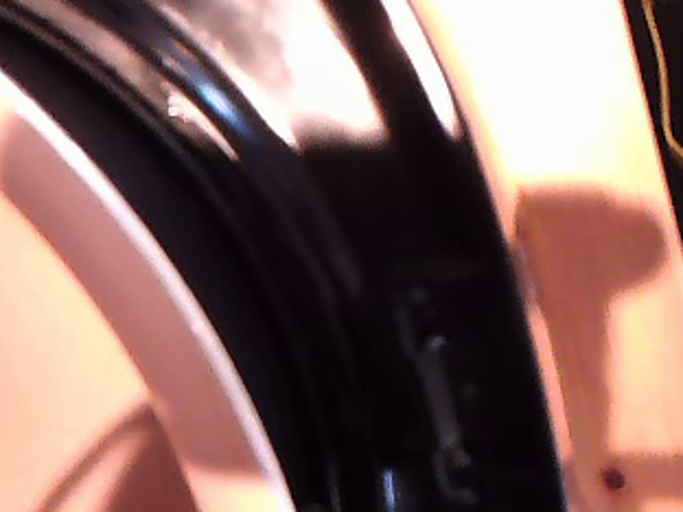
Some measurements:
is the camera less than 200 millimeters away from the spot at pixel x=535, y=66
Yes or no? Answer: No.
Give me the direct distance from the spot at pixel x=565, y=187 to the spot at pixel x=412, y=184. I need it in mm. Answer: 167
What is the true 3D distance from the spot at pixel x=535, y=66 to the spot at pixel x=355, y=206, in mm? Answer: 166
